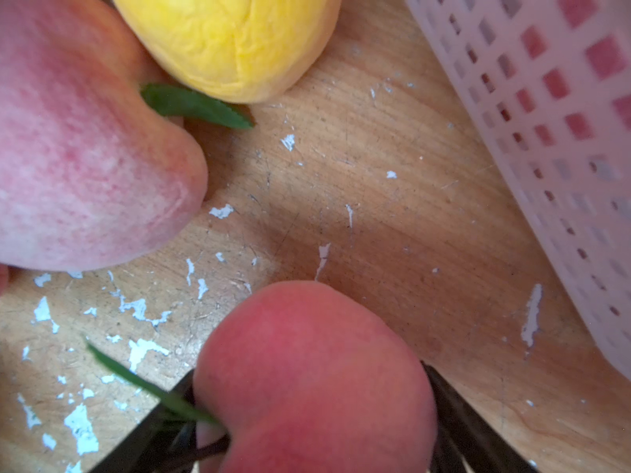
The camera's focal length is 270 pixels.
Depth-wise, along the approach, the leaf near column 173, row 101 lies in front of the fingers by 38 millimetres.
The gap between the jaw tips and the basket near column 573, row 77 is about 108 millimetres.
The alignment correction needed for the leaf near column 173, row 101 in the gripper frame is 49 millimetres to the left and 84 millimetres up.
